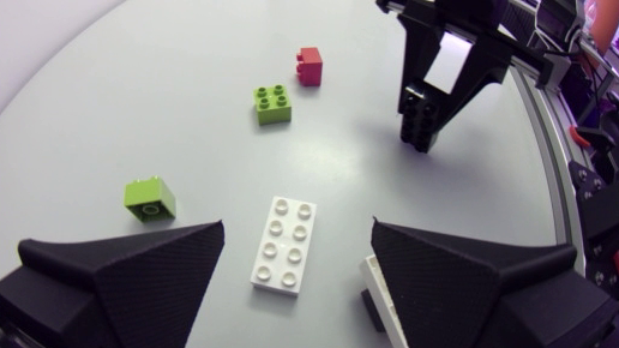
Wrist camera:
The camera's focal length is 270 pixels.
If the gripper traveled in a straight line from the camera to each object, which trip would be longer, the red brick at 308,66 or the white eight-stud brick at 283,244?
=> The red brick
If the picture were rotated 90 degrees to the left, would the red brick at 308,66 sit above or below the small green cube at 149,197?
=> Above
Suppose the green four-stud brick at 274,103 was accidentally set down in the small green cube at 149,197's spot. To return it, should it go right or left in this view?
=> Right
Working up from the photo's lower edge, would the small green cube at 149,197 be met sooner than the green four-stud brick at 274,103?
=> Yes
